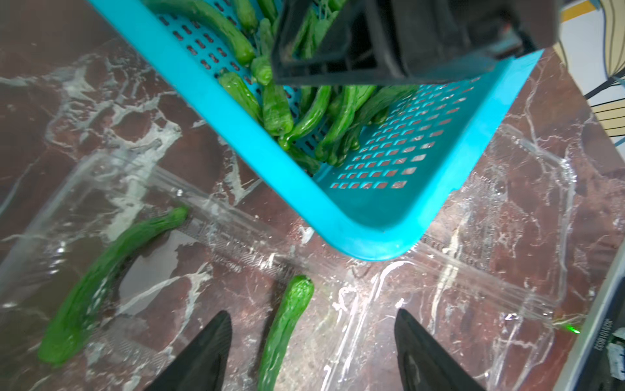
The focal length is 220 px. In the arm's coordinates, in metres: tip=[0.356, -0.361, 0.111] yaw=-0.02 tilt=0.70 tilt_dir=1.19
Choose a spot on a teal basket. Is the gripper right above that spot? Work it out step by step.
Teal basket: at (448, 132)
Where the gripper would land: (281, 280)
Error right in the picture ~ 0.077 m
Error up in the picture ~ 0.087 m
Picture right, in the arm's axes = (cos(yaw), sin(yaw)) = (cos(-0.02), sin(-0.02)) = (1.000, -0.020)
Picture up, in the arm's axes = (-sin(yaw), cos(yaw)) = (0.020, 1.000)
Move = error right * picture right + error up * picture up = 0.077 * (1.000, -0.020) + 0.087 * (0.020, 1.000) = (0.079, 0.085) m
Target = tip + move = (0.356, -0.361) + (0.079, 0.085) = (0.435, -0.276) m
Distance to move = sqrt(0.079**2 + 0.085**2) = 0.116 m
Lined up (within 0.02 m)? 0.116 >= 0.02, so no
